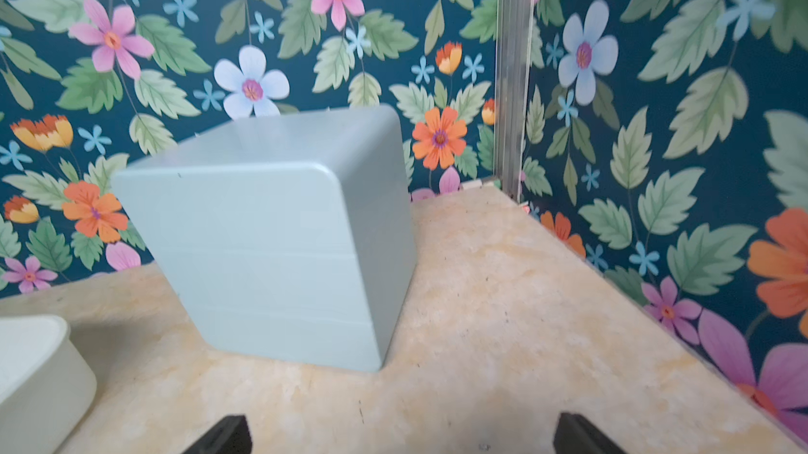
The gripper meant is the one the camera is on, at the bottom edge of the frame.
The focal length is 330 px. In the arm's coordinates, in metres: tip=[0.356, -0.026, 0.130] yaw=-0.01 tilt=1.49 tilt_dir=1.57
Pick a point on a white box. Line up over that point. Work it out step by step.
White box: pixel (270, 212)
Spot straight below the gripper: below the image
Gap right in the image ~ -0.071 m
Gap up in the image ~ 0.125 m
Image right, in the arm's axes = (cos(yaw), sin(yaw)) = (cos(-0.01), sin(-0.01)) = (1.000, -0.010)
Image up, in the arm's axes = (-sin(yaw), cos(yaw)) = (0.010, 1.000)
Move = gap right * image right + gap up * image up = -0.071 * (1.000, -0.010) + 0.125 * (0.010, 1.000) = (-0.070, 0.126) m
Target = tip + move = (0.356, -0.026) + (-0.070, 0.126) = (0.286, 0.100) m
Length of the move = sqrt((-0.070)**2 + 0.126**2) = 0.144 m
Lined up before the move (within 0.02 m)? 0.144 >= 0.02, so no
